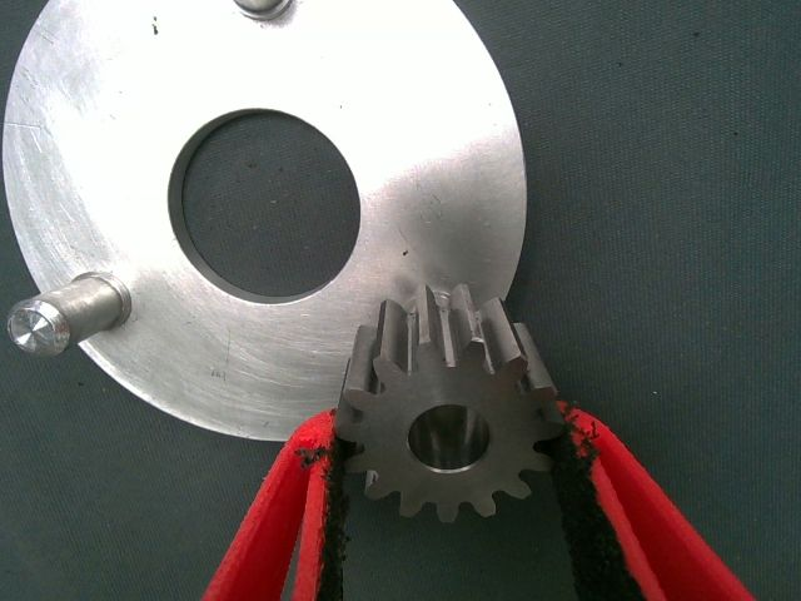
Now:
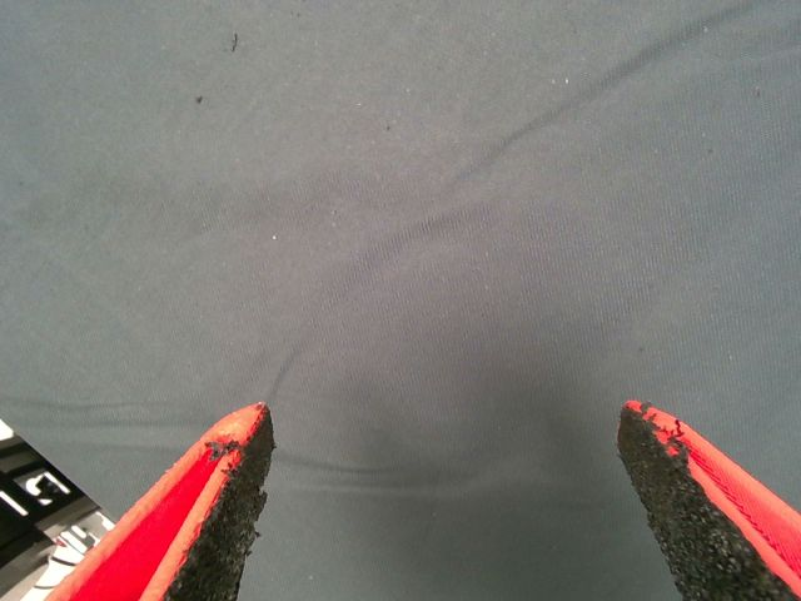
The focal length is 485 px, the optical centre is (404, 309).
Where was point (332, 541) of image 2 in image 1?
out of view
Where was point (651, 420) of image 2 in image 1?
on the gripper
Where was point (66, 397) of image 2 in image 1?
out of view
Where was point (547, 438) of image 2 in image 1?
out of view
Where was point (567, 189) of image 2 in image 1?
out of view
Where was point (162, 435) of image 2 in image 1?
out of view
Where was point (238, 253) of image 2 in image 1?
out of view
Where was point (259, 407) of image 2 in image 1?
on the gripper
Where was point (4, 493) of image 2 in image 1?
out of view
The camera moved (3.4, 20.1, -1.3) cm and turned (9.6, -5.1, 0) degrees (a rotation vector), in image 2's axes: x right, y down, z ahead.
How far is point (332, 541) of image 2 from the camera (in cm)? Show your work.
In image 1: out of view, so can't triangulate
Estimated depth ≈ 18.7 cm
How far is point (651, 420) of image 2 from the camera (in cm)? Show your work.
In image 1: it moves with the camera, so can't triangulate
Estimated depth ≈ 8.6 cm
